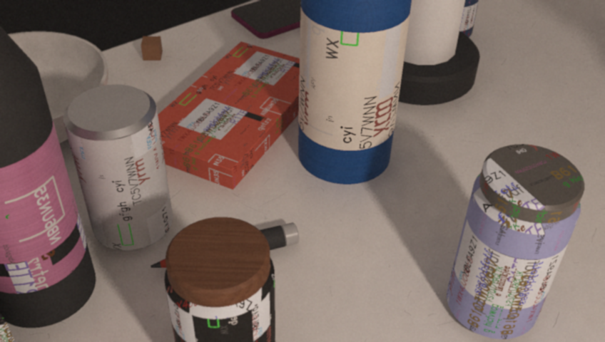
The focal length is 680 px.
Question: distance from the cube @ (151, 48) to the box @ (231, 115)?
Answer: 6.5 inches

Question: Find the distance between the cube @ (151, 48) and the camera.
Answer: 29.6 inches

Question: Let me know whether the jar @ (514, 239) is farther from the camera than 40 inches. Write 1 for yes and 0 for no.
Answer: 0

